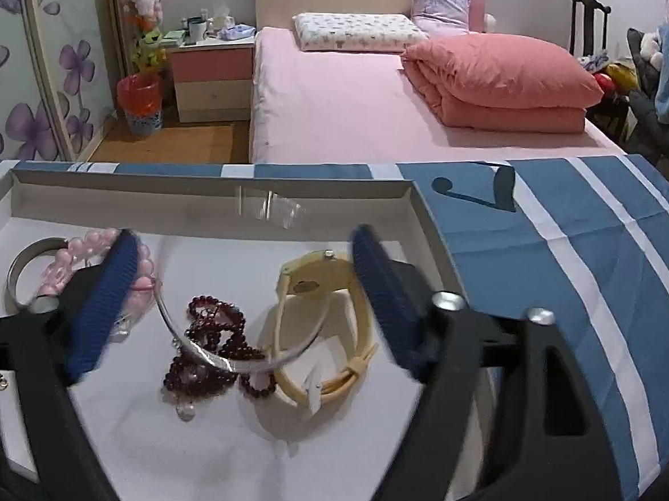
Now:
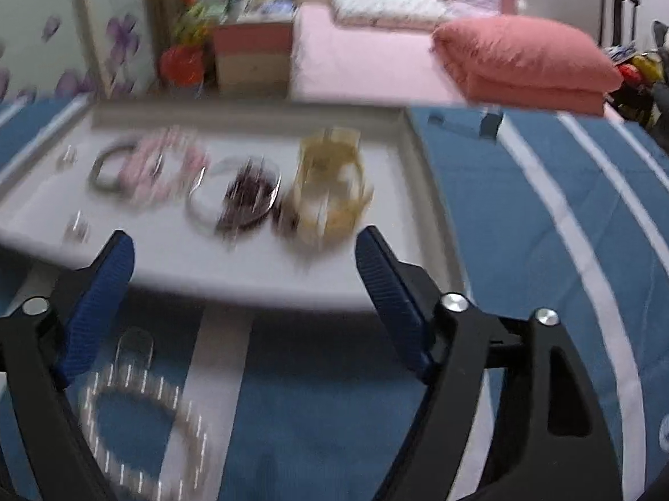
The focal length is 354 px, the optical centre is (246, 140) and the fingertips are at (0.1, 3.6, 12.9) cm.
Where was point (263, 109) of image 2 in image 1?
[227, 184]
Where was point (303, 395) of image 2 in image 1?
out of view
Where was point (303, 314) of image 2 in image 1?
out of view
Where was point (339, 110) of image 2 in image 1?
[324, 188]
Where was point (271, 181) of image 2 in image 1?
[238, 311]
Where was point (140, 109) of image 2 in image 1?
[71, 186]
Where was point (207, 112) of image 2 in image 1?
[154, 191]
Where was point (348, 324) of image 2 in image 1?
out of view
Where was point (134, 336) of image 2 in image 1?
out of view
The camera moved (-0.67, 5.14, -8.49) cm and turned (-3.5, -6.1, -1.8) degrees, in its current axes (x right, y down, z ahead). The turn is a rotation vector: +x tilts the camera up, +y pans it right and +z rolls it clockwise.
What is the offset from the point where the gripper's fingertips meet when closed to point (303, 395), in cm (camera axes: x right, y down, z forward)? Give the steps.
Match in image 1: out of view, so can't triangulate
Estimated depth ≈ 13.9 cm
Right of the camera ≈ 2.8 cm
Down from the camera ≈ 12.6 cm
Offset = (right, down, depth) - fingertips = (2.8, 12.6, 13.9) - (0.1, 3.6, 12.9) = (2.7, 9.0, 1.0) cm
Between the fingers? no
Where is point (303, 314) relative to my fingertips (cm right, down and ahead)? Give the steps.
Match in image 1: out of view, so can't triangulate
Estimated depth ≈ 16.0 cm
Right of the camera ≈ 2.9 cm
Down from the camera ≈ 8.7 cm
Offset = (right, down, depth) - fingertips = (2.9, 8.7, 16.0) - (0.1, 3.6, 12.9) = (2.8, 5.1, 3.1) cm
Between the fingers? no
